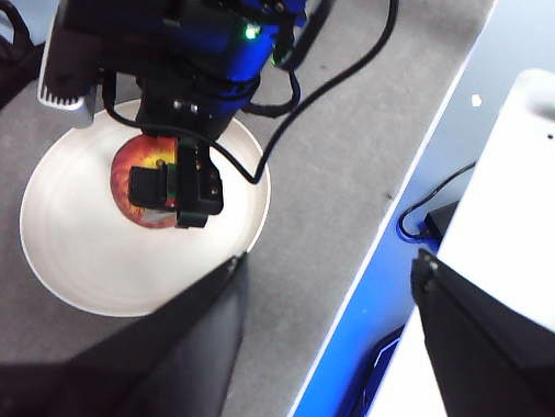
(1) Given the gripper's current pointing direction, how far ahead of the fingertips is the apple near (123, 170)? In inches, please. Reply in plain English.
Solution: The apple near (123, 170): 8.8 in.
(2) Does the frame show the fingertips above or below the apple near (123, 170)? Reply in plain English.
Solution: In the frame, the fingertips are below the apple near (123, 170).
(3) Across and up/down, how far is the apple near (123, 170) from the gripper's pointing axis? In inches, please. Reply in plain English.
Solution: Move 5.9 in to the left and 2.3 in down.
